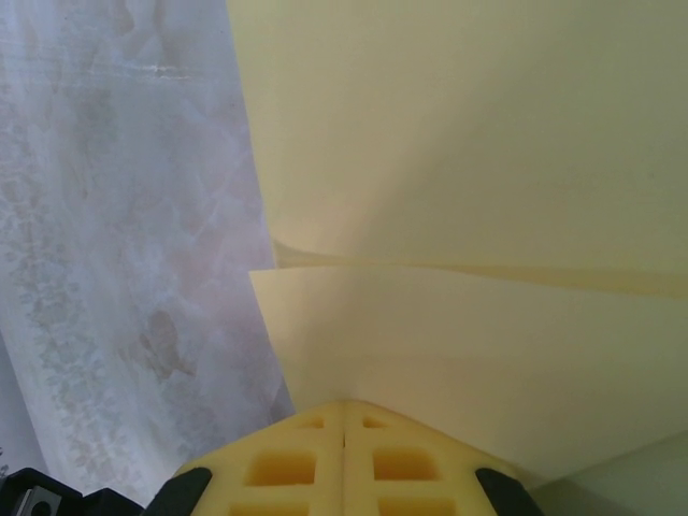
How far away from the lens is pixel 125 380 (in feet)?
0.672

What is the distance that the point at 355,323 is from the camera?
0.271 feet

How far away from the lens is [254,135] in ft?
0.307

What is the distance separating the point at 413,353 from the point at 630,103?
4.8 cm

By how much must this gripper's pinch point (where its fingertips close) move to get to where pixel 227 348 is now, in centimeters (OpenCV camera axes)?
(-3.5, -1.0, 3.2)

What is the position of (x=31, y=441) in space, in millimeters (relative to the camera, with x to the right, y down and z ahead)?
(-393, 225, 525)

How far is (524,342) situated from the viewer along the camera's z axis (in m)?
0.061

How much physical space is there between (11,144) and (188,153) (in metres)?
0.208

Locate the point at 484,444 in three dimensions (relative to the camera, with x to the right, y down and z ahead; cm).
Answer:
(2.3, 3.0, 6.9)

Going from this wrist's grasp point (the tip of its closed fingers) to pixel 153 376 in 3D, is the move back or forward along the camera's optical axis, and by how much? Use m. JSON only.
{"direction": "forward", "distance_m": 0.083}

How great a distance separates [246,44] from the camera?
0.290 feet

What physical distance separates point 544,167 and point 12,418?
0.673 m

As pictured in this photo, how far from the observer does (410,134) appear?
0.221ft

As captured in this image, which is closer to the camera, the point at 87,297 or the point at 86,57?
the point at 86,57

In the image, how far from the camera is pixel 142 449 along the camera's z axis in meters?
0.213

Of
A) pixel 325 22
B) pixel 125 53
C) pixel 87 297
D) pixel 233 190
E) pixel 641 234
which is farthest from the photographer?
pixel 87 297

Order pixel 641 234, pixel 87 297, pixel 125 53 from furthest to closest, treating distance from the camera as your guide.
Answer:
pixel 87 297, pixel 125 53, pixel 641 234

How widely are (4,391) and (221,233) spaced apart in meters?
0.590

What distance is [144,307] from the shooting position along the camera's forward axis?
16.3 cm

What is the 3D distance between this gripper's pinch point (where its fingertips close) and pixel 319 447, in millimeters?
24

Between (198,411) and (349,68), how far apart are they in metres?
0.130

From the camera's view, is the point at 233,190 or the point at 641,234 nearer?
the point at 641,234

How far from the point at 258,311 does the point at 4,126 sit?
24.3 cm

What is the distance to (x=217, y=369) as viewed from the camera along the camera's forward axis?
133mm

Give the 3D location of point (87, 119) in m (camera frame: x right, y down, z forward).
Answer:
(-0.097, -0.054, 0.158)

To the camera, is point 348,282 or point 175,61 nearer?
point 348,282

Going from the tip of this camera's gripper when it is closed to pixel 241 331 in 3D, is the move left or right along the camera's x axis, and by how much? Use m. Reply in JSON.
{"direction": "left", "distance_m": 0.029}
